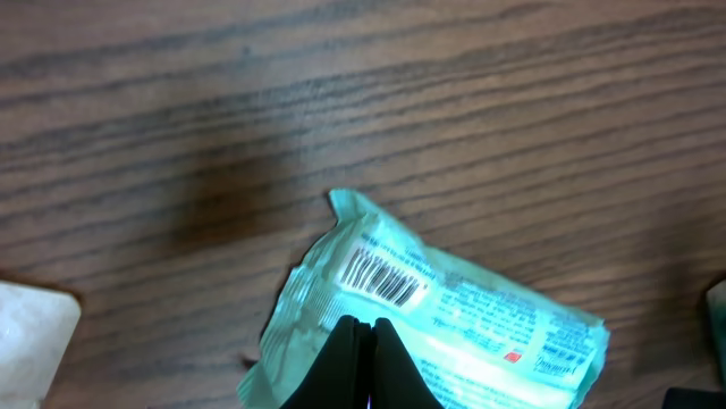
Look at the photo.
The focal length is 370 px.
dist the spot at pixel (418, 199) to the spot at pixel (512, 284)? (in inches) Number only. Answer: 1.9
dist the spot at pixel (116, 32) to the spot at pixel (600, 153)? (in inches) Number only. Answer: 7.6
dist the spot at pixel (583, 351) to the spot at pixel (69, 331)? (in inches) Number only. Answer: 6.8
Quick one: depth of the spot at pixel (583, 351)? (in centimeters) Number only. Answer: 13.7
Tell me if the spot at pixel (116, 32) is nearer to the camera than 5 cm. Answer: No
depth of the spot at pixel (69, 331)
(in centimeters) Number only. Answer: 10.9
